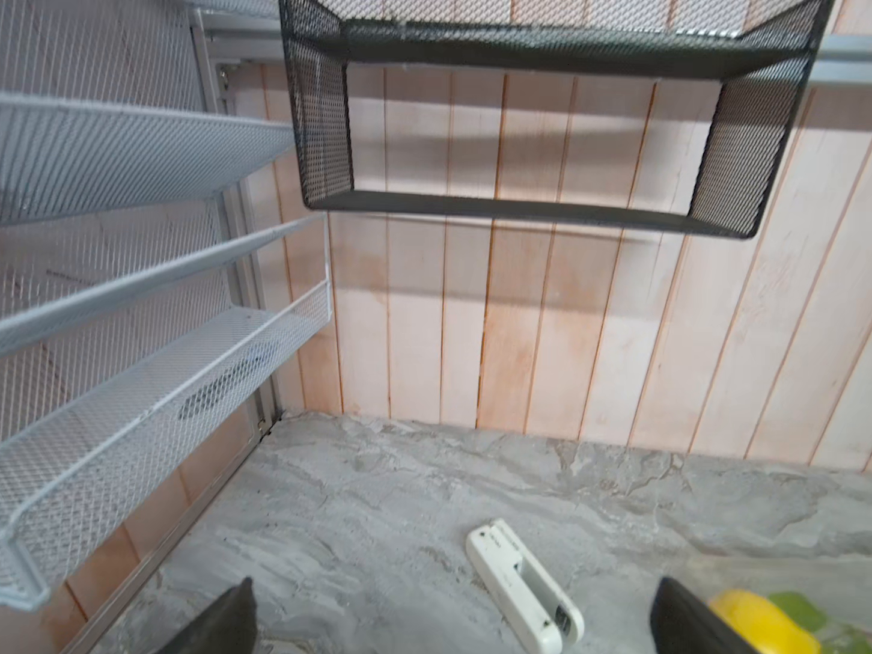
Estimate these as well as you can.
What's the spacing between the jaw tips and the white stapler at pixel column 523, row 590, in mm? 234 millimetres
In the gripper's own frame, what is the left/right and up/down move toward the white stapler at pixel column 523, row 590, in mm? 53 millimetres right, 184 millimetres down
